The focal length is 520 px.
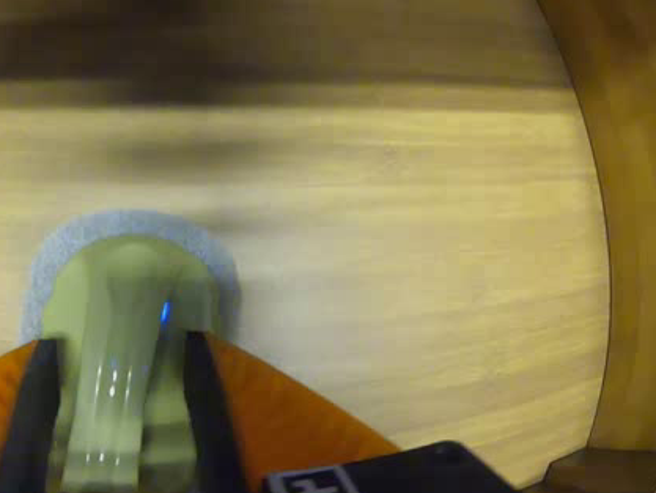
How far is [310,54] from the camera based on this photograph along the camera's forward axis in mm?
224

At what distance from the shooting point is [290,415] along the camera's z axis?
11.5cm

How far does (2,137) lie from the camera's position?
17.7 centimetres

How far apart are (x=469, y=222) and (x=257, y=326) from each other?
108 millimetres

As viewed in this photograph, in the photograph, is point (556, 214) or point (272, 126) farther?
point (556, 214)

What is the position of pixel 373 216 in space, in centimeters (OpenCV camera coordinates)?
(1.9, -1.4, 21.8)

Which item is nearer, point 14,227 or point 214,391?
point 214,391

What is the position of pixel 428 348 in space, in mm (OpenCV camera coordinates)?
(46, 51, 218)

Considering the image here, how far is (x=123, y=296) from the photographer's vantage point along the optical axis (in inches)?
5.80

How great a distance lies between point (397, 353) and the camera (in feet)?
0.696

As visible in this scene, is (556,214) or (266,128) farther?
(556,214)

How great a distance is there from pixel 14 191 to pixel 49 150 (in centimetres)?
2.5

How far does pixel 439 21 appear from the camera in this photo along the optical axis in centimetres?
25.0

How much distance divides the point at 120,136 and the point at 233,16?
0.287 feet

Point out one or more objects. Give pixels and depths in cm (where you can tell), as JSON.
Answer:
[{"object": "grey round coaster", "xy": [63, 252]}, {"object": "pale green cup", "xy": [120, 380], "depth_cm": 13.6}]

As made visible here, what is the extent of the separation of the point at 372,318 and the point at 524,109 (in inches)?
5.84

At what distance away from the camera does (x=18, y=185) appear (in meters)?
0.177

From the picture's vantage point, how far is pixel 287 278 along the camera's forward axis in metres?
0.201
